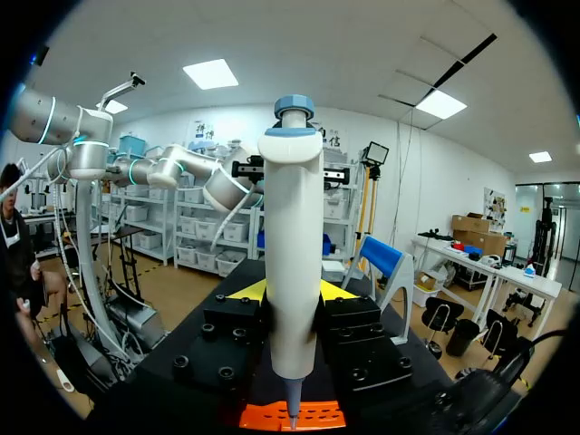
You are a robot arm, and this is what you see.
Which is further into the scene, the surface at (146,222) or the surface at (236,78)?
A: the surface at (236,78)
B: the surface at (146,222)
B

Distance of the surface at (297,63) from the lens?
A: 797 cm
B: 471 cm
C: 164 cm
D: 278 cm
C

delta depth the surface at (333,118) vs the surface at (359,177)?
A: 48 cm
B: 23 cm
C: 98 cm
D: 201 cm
A

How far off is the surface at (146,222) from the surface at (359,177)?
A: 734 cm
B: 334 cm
B

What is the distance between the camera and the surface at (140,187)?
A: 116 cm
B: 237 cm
B

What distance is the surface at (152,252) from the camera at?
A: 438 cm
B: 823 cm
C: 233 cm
C

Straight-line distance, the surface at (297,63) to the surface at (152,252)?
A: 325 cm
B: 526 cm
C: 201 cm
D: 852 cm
A

